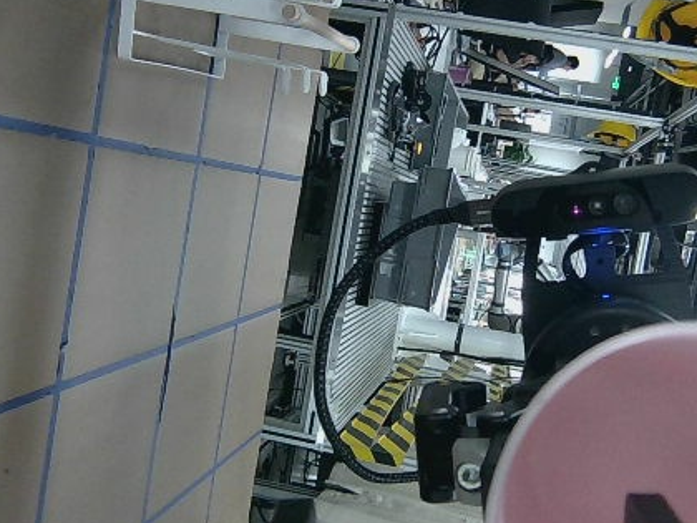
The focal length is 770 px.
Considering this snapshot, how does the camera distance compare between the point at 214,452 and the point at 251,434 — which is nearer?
the point at 214,452

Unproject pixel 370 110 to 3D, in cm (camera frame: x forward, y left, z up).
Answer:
(193.3, -5.7, 38.0)

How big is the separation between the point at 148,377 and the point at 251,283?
1.092ft

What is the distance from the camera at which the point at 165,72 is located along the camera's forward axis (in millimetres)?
857

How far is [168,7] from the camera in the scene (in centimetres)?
83.6

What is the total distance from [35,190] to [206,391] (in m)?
0.554

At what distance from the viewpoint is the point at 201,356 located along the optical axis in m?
1.119

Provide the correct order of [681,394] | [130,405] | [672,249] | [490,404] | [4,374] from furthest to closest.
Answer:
[130,405], [4,374], [672,249], [490,404], [681,394]

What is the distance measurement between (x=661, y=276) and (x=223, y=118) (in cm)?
81.3

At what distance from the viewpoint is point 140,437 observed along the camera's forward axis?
973mm

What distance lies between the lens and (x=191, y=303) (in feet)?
3.431

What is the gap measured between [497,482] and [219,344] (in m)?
1.035

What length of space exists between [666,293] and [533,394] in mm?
89

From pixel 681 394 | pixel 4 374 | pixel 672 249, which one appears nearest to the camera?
pixel 681 394

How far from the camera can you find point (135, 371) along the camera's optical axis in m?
0.928

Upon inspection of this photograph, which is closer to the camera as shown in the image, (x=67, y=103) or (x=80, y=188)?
(x=67, y=103)

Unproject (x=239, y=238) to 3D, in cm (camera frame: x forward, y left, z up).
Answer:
(117.8, 16.3, 3.5)

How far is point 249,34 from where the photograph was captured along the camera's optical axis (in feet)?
3.167

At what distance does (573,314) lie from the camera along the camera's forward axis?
0.967ft

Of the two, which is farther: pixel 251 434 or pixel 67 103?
pixel 251 434

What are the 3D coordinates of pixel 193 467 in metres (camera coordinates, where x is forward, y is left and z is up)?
(1.171, 0.230, -0.307)

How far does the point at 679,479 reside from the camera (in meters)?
0.186

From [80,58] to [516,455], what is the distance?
62.8cm
